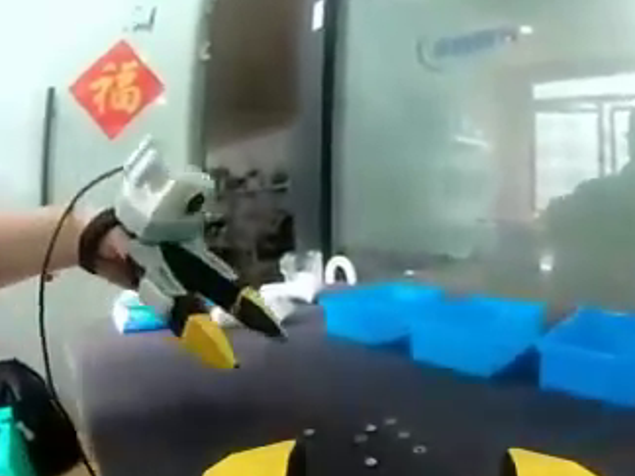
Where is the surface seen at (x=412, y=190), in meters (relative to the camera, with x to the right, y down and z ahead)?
(0.206, -0.104, 0.890)

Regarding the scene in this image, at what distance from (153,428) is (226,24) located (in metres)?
1.788

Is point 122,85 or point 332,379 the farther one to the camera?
point 122,85

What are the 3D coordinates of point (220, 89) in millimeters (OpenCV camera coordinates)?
(-452, -649, 1731)

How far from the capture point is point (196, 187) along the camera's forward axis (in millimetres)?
340

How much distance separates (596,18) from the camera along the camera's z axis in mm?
529

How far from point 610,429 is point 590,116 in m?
0.537

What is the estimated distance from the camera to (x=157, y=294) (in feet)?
0.994

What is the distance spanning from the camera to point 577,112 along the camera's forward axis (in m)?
0.586

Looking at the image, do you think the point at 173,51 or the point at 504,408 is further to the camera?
the point at 173,51

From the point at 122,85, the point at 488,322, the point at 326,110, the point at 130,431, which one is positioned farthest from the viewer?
the point at 122,85

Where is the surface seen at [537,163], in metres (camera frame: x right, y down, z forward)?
(0.385, -0.138, 0.656)

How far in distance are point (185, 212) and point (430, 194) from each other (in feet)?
2.038

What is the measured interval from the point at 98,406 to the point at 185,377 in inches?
4.54

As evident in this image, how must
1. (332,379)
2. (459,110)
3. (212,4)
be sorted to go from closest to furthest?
(332,379)
(459,110)
(212,4)

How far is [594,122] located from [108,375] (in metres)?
0.809

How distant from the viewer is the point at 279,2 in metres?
1.375

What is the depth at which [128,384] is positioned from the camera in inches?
16.50

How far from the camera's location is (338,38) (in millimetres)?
1041

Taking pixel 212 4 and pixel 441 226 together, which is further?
pixel 212 4

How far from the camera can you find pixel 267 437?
0.313 metres

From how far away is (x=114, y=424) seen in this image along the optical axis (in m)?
0.328

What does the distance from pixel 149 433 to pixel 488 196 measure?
0.687 metres
